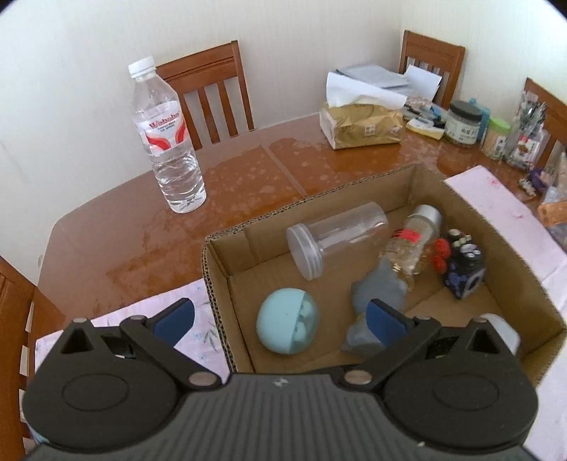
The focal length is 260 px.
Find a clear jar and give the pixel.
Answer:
(333, 237)

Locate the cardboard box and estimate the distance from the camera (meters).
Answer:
(475, 209), 0.205 meters

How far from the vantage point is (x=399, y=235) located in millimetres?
223

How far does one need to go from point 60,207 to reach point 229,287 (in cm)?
122.7

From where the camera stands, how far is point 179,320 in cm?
11.7

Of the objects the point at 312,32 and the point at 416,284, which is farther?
the point at 312,32

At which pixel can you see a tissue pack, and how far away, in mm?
[361, 124], 385 mm

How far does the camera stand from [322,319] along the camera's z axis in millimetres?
228

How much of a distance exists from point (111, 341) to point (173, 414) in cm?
5.3

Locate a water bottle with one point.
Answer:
(167, 142)

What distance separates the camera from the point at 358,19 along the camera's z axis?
91.3cm

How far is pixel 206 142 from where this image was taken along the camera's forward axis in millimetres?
1040

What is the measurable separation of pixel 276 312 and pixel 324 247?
0.069 metres

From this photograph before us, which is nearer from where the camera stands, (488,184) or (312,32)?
(488,184)

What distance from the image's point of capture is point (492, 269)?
0.196 meters

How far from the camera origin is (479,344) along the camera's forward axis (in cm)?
7.1

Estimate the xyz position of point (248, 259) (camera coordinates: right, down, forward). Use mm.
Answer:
(-32, 20, 260)

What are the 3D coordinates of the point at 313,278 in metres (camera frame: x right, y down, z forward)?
(0.032, 0.039, 0.256)

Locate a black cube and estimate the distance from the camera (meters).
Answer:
(462, 273), 0.187 meters

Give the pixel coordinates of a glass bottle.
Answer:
(411, 241)

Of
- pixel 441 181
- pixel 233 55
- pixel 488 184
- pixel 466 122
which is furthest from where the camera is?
pixel 233 55

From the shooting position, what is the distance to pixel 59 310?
272mm

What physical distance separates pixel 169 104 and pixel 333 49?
112.0 cm
